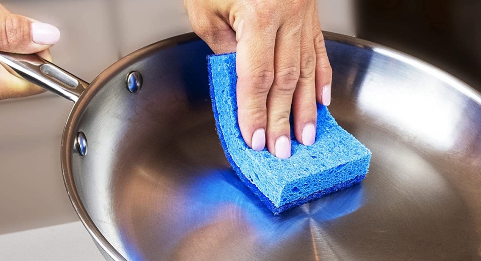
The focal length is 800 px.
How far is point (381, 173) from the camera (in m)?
0.512
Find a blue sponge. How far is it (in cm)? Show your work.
Pixel: (304, 161)
Opposite edges: (212, 99), (345, 187)
Size in the image = sqrt((345 - 212)^2 + (187 - 99)^2) = 159 px
True size: about 9.8 cm
Depth = focal length * true size / size in the image = 800 * 9.8 / 159 = 49.3 cm
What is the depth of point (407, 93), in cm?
54.6
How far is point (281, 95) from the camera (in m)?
0.488
